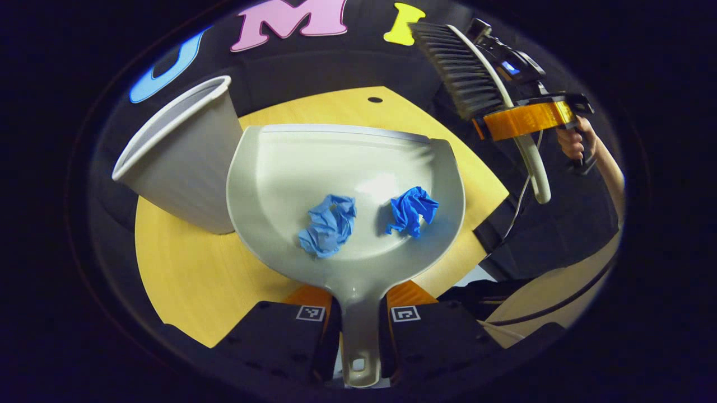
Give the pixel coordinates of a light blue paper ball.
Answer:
(329, 225)

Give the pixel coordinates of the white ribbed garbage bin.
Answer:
[179,157]

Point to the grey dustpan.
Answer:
[280,168]

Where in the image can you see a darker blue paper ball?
[411, 209]

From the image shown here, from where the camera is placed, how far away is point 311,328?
5.8cm
